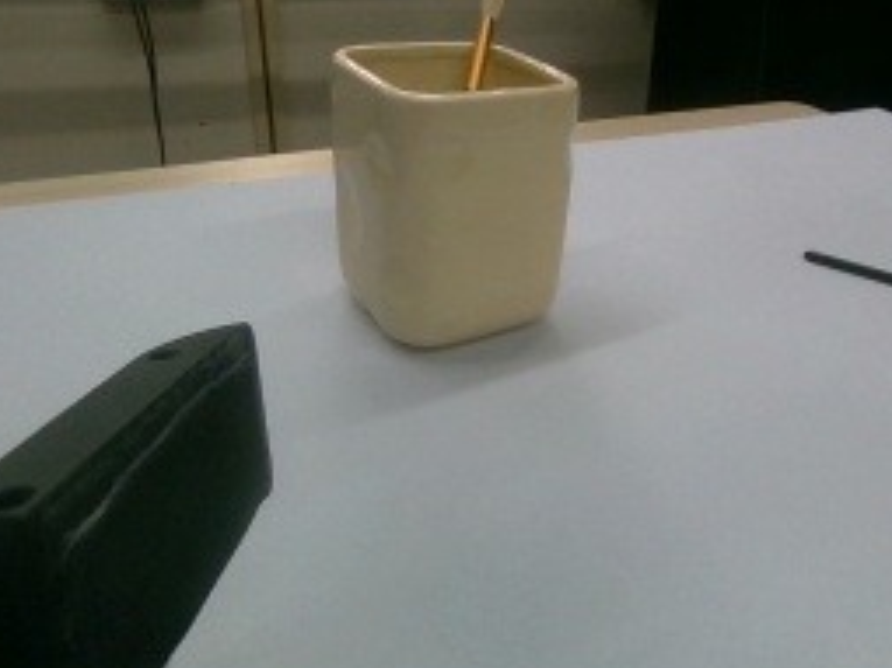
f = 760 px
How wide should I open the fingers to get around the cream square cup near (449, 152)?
around 10 cm
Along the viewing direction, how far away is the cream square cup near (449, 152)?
around 27 cm
